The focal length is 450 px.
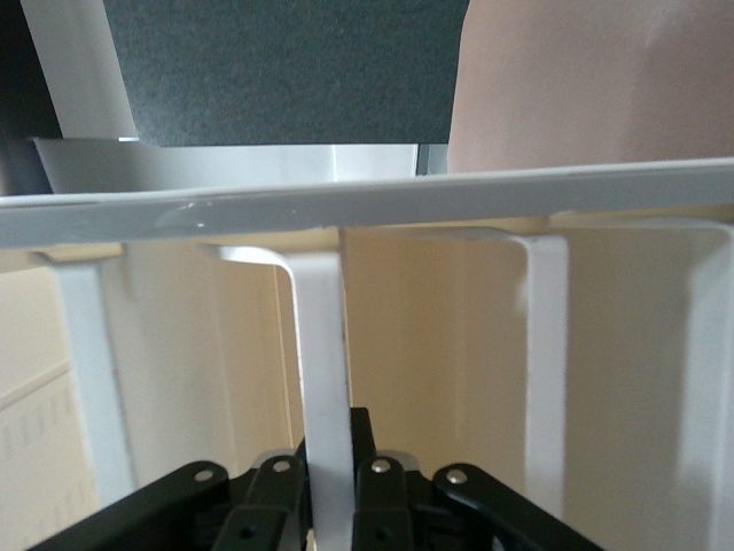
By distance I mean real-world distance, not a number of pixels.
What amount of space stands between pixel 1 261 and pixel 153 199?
0.063m

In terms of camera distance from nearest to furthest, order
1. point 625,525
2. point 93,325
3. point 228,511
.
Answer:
point 228,511, point 93,325, point 625,525

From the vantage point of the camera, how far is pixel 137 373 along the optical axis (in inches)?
5.60

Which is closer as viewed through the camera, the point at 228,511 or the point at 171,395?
the point at 228,511

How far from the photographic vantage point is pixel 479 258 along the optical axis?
18.8cm

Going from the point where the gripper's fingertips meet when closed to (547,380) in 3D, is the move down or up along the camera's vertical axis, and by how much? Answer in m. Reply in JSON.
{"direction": "up", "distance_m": 0.032}

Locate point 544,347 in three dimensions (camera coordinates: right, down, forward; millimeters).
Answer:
(52, 20, 133)

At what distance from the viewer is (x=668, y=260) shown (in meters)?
0.166

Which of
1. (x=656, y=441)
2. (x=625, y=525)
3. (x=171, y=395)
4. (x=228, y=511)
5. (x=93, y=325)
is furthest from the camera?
(x=625, y=525)

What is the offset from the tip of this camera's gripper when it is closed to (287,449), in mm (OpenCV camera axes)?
(-14, -13, -35)

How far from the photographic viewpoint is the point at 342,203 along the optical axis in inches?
4.61

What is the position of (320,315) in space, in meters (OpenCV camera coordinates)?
(-0.013, 0.009, 0.119)

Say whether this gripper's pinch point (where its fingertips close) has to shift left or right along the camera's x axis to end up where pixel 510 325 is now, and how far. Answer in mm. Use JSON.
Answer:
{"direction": "right", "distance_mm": 62}

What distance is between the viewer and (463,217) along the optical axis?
122 millimetres

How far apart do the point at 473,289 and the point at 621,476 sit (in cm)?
11.5

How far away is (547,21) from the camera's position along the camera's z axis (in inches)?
12.15

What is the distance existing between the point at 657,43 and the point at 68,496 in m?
0.349

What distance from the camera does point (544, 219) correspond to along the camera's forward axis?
13.4 cm

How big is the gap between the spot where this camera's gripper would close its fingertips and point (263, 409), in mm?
82

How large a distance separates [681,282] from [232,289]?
0.183 m

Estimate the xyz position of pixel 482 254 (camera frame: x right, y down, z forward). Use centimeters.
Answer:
(4.6, -1.1, 18.3)

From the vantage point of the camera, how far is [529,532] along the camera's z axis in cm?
9.2

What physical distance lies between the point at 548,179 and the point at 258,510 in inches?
4.19

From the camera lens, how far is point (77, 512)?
0.692 feet

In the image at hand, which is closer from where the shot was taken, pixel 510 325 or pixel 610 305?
pixel 510 325

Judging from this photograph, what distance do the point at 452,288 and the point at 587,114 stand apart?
14.3 centimetres

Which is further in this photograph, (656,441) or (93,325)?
(656,441)
